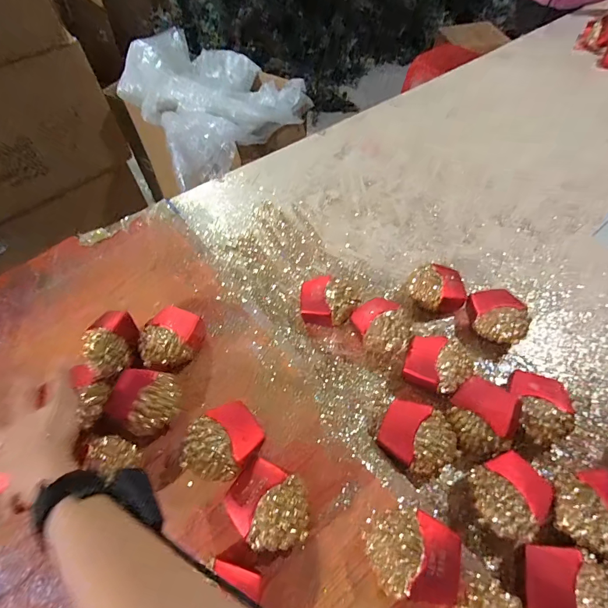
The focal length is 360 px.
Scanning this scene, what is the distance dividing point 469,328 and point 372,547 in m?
0.33

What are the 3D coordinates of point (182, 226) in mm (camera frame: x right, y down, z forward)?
(-216, -138, 638)

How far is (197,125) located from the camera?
3.467 feet

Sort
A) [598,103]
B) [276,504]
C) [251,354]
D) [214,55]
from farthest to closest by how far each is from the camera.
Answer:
[214,55]
[598,103]
[251,354]
[276,504]

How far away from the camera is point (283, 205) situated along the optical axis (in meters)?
0.69

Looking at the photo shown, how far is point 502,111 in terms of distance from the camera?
0.87 meters

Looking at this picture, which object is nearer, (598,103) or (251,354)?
(251,354)

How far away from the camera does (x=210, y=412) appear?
0.40 m

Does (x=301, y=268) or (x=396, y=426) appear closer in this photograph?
(x=396, y=426)

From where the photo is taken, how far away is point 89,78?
1.16m

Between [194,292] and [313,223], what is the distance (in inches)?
9.92

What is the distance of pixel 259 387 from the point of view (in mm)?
461

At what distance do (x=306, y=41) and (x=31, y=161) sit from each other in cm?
169.3

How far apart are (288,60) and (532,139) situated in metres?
1.89

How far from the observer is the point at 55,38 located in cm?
103.2

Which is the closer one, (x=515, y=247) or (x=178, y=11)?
(x=515, y=247)

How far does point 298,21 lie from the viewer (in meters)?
2.03

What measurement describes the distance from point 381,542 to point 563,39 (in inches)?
55.97

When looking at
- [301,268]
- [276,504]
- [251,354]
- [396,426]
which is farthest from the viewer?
[301,268]

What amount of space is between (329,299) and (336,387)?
0.12 m

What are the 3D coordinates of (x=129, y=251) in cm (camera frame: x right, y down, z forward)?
(-28.5, -8.5, 58.6)

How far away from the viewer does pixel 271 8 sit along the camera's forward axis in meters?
2.00

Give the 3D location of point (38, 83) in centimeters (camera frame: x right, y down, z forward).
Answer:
(-81.6, -67.8, 110.1)
